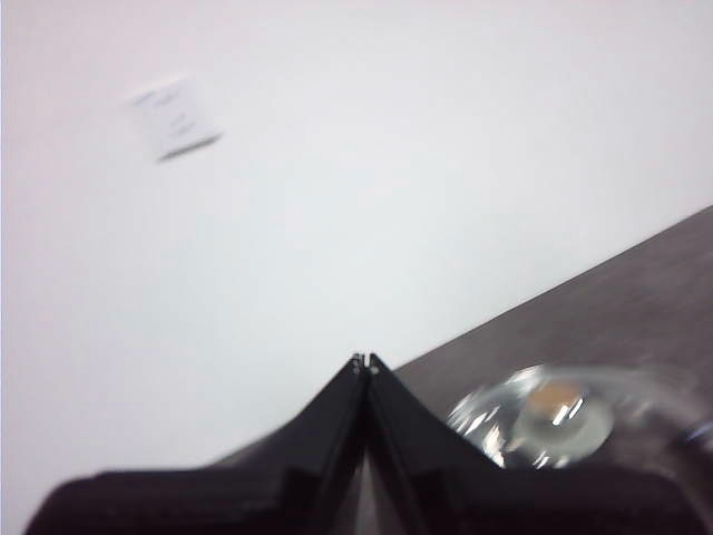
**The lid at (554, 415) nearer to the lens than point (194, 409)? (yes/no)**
Yes

